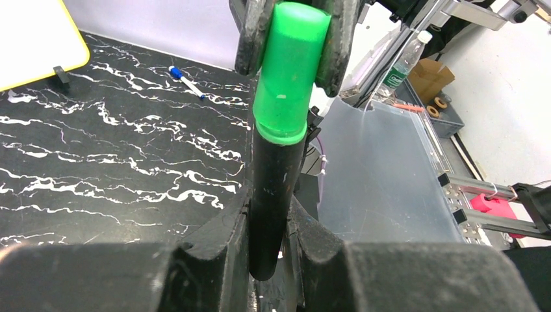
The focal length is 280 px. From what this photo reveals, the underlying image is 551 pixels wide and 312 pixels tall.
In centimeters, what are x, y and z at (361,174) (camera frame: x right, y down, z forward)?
(21.7, 3.8, 66.9)

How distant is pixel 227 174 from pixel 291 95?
0.48 meters

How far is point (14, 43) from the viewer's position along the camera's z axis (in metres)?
0.46

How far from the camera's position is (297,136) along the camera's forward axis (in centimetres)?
8.5

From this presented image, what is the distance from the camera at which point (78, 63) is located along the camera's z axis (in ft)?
1.72

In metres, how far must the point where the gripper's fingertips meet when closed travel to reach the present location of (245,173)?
0.41

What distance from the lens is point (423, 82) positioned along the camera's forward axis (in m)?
2.46

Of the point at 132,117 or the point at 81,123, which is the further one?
the point at 132,117

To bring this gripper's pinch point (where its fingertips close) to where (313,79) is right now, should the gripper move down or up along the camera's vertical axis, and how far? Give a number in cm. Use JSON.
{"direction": "up", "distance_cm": 3.9}

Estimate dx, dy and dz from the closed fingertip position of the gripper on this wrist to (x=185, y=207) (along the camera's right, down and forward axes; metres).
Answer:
(-0.141, 0.064, 0.324)

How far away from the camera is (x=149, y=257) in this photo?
1.47 inches

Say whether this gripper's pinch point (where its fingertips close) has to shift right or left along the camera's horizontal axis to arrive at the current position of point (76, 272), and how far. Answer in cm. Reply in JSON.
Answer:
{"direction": "left", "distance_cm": 2.0}

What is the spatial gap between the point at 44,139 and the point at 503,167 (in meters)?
2.72

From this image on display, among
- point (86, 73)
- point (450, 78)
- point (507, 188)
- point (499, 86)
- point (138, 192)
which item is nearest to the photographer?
point (138, 192)

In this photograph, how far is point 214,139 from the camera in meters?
0.58

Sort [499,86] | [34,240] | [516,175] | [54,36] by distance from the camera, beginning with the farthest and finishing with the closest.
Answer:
[499,86]
[516,175]
[54,36]
[34,240]

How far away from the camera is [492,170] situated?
2.19 meters

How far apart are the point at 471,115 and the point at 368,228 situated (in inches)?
96.30

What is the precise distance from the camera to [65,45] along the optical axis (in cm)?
50.7

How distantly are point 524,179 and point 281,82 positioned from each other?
262.3 cm

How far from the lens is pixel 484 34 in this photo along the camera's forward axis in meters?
2.40

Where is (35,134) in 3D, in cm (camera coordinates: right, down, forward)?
(-38.8, -4.0, 45.8)

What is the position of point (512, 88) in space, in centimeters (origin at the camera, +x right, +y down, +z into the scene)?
(185.7, -53.7, 212.8)

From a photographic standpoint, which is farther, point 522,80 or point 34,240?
point 522,80

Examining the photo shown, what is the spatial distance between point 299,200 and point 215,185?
0.549 ft

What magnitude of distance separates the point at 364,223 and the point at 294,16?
1.896 ft

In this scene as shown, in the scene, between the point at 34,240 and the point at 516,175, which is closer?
the point at 34,240
